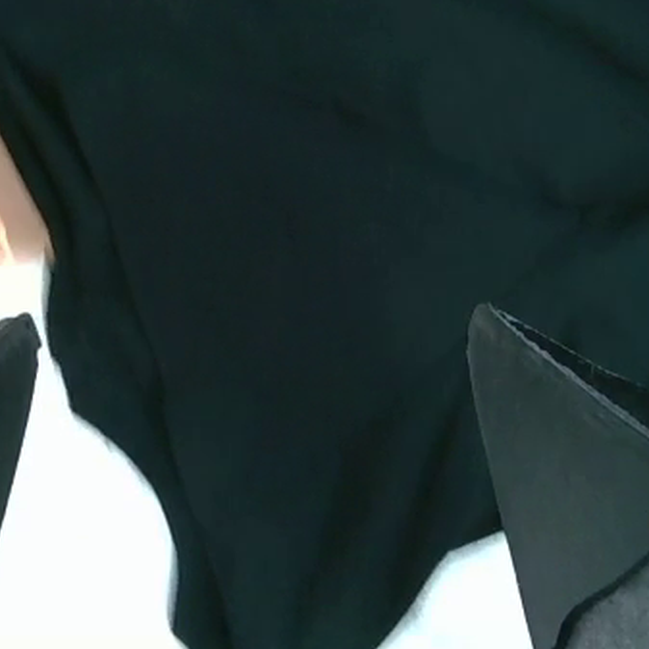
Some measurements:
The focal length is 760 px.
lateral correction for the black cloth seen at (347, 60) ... right
